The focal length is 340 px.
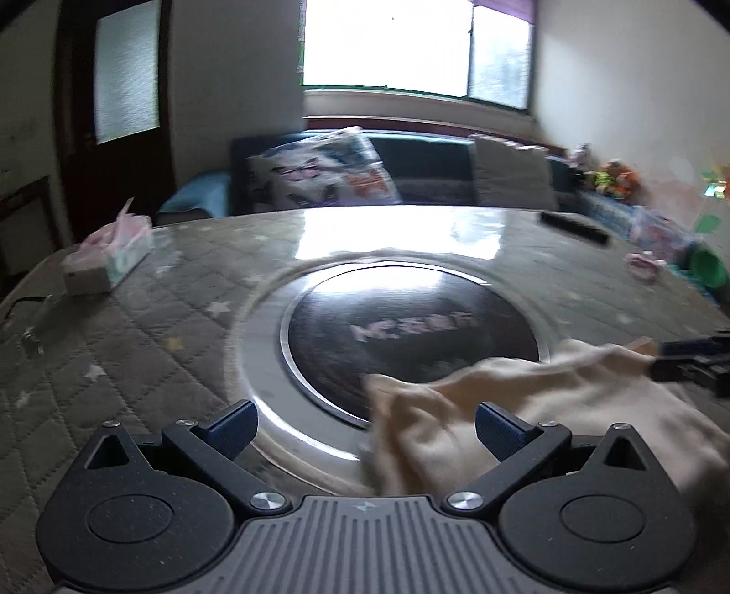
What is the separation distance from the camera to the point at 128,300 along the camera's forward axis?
299 mm

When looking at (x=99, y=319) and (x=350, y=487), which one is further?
(x=99, y=319)

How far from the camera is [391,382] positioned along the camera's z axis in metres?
0.22

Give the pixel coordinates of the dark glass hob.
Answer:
(411, 329)

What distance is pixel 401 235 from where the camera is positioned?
1.514 ft

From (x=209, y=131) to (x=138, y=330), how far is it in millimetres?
1803

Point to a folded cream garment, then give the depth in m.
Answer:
[539, 411], 0.185 m

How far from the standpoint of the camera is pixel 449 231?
1.601 feet

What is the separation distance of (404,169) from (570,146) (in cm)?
159.7

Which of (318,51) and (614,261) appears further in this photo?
(318,51)

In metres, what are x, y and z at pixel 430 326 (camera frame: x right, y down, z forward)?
(0.055, 0.004, 0.297)

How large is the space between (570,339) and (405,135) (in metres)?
1.83

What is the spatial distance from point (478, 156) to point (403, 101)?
90.1 cm

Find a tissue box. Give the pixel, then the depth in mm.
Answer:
(110,261), 297 mm

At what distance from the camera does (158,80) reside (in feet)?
4.23

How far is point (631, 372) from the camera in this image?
0.22 meters

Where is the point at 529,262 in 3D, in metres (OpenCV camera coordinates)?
(0.221, -0.082, 0.421)

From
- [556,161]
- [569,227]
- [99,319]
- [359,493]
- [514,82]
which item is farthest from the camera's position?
[514,82]

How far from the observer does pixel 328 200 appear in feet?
4.63

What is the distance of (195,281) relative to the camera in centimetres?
33.7
